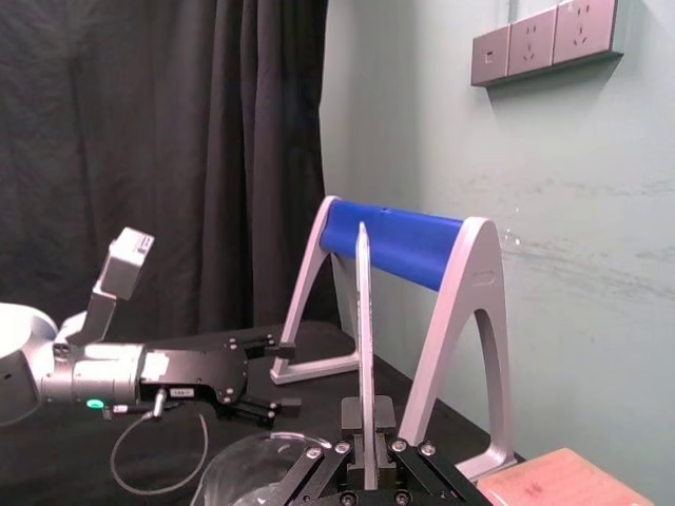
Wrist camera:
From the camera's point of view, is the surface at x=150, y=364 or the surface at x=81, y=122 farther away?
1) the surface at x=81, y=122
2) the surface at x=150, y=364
1

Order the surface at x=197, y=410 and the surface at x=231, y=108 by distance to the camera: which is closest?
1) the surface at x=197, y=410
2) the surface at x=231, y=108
1

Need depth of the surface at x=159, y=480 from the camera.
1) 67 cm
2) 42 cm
2

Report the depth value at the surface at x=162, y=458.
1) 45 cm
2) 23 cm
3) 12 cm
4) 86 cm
1

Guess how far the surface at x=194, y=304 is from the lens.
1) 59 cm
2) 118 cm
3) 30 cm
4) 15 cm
2

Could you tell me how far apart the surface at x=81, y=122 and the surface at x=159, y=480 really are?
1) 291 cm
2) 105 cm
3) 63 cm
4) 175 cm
2

